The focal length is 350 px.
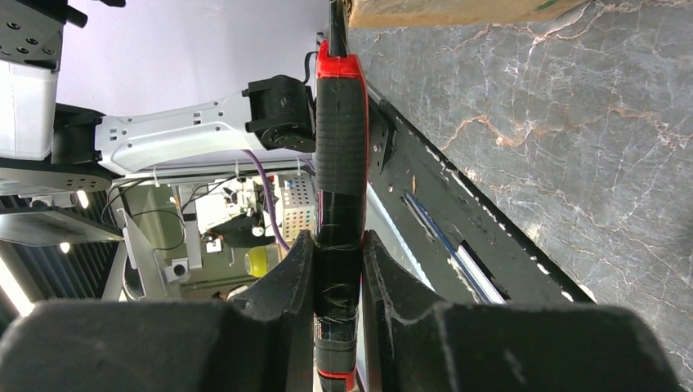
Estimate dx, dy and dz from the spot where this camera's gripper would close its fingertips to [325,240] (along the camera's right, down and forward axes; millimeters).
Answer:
(-5, -2, -33)

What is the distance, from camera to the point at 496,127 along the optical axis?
24.8 cm

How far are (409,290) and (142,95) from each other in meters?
0.758

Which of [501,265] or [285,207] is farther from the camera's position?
[285,207]

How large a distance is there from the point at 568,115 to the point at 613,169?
0.038 metres

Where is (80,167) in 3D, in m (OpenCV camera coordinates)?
(-0.314, -0.035, 0.416)

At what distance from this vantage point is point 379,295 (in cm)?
8.1

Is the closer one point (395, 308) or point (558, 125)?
point (395, 308)

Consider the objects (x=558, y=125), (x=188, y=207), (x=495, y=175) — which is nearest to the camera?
(x=558, y=125)

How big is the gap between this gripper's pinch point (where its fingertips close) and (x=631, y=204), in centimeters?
13.9

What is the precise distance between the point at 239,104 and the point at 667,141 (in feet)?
1.285

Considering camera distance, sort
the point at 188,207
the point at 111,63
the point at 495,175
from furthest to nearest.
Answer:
the point at 188,207, the point at 111,63, the point at 495,175

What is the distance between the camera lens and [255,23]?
669 millimetres

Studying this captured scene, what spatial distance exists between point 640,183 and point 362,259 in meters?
0.141

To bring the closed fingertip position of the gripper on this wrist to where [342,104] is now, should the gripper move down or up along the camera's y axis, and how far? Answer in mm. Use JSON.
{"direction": "up", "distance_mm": 44}

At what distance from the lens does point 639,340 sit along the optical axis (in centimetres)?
3.2

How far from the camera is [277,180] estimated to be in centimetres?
86.6

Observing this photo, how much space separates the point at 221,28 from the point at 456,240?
0.595 m

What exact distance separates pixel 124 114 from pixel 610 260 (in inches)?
31.28

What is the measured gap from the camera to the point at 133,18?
0.607 m

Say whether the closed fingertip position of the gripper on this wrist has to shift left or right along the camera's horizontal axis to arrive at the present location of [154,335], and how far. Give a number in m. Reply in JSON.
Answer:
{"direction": "left", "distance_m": 0.016}

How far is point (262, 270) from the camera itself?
28.98 inches

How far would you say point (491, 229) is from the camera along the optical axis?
0.263 meters

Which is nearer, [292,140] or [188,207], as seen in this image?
[292,140]

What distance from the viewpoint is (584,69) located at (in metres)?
0.181

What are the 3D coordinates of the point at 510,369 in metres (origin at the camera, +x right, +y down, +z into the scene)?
(0.014, 0.015, 0.031)

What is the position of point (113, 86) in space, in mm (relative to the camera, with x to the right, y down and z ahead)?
(-436, -208, 659)
